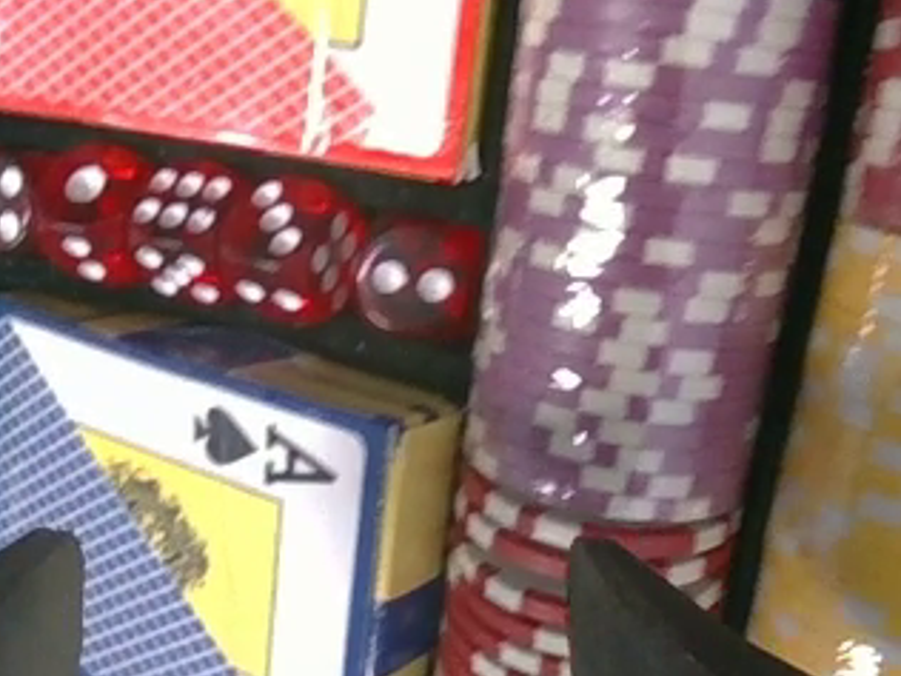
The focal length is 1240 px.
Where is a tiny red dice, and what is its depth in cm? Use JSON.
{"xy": [420, 266], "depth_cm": 18.6}
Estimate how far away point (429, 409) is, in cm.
18.5
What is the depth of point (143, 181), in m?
0.21
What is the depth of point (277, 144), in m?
0.19
